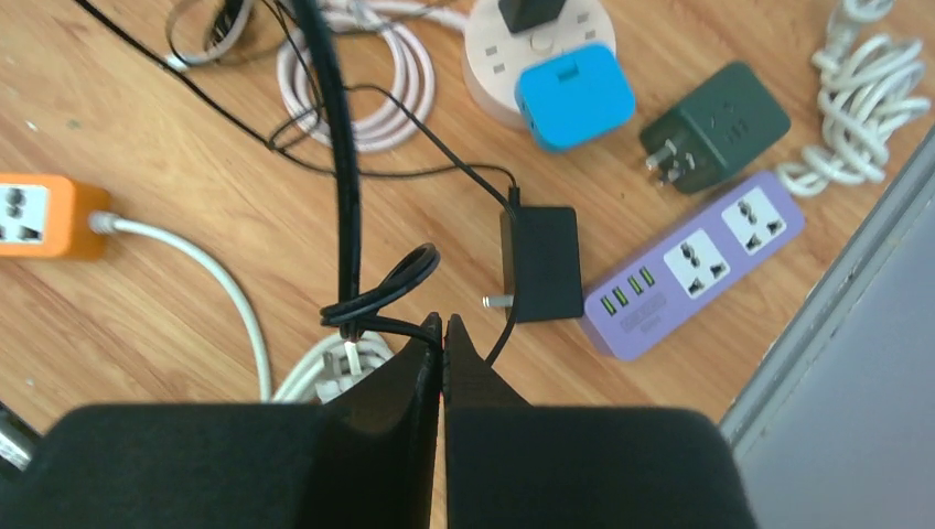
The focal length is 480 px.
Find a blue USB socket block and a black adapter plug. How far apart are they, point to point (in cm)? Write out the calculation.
Blue USB socket block: at (576, 99), depth: about 28.8 cm
Black adapter plug: at (726, 123), depth: about 28.3 cm
Difference across the image: about 9.1 cm
Depth difference = 28.8 - 28.3 = 0.5 cm
Distance = sqrt(difference across the image^2 + depth difference^2) = sqrt(9.1^2 + 0.5^2) = 9.1 cm
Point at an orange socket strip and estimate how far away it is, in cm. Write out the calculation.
Location: (50, 203)
Edge pixels: (52, 257), (55, 175)
Apparent size = sqrt((55 - 52)^2 + (257 - 175)^2) = 82 px
True size: about 4.8 cm
Depth = focal length * true size / apparent size = 480 * 4.8 / 82 = 28.1 cm
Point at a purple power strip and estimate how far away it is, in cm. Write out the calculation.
Location: (664, 285)
Edge pixels: (592, 340), (785, 192)
Apparent size = sqrt((785 - 592)^2 + (340 - 192)^2) = 243 px
True size: about 16.2 cm
Depth = focal length * true size / apparent size = 480 * 16.2 / 243 = 32.0 cm
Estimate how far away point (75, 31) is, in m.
0.314
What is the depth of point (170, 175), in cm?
31.0
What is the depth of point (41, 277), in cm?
29.8
